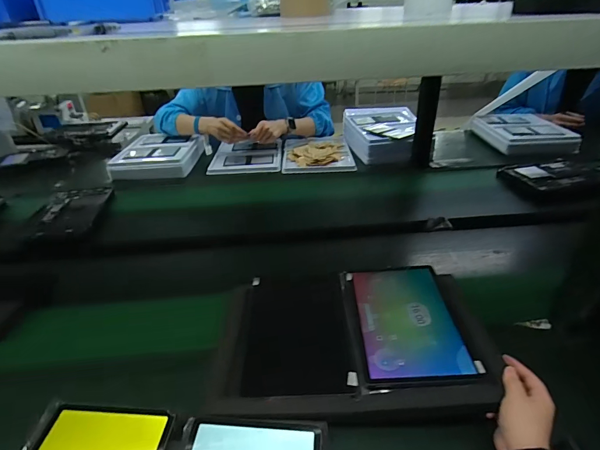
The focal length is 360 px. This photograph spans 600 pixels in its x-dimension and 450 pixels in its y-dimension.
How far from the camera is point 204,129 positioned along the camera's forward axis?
126.9cm

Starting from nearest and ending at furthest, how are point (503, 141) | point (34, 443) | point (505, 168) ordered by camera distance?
point (34, 443) < point (505, 168) < point (503, 141)

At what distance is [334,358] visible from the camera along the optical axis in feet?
1.796

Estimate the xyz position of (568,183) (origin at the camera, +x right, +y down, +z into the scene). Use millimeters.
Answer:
(761, -118, 1025)

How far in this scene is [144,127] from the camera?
5.909ft

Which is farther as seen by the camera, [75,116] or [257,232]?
[75,116]

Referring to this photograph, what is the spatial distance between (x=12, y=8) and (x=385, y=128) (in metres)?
1.061

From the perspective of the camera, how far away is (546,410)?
1.426 ft

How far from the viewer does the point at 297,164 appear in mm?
1214

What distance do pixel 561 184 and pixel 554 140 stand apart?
12.35 inches

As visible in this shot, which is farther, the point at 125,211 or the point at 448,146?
the point at 448,146

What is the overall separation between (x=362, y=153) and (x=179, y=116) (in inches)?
26.89

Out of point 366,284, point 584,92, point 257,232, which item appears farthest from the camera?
point 584,92

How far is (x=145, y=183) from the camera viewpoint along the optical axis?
1.111 m

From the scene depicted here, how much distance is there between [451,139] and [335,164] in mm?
722

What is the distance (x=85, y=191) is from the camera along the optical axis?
105.7 cm

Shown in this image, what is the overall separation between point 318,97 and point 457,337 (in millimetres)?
1124

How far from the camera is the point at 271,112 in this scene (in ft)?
4.753

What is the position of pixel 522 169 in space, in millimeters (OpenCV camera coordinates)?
(681, -168, 1106)

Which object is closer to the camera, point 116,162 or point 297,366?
point 297,366

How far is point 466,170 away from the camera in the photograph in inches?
47.04

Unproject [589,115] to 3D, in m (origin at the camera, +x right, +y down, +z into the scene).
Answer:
(1.160, -0.440, 1.450)

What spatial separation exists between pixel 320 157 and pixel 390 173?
249 mm
